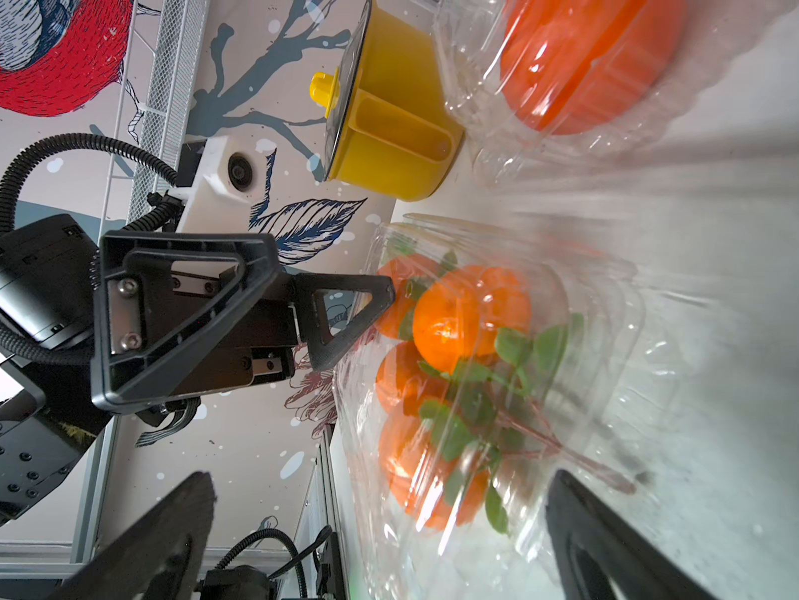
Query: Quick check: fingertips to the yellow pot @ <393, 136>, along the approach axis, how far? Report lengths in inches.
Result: 10.0
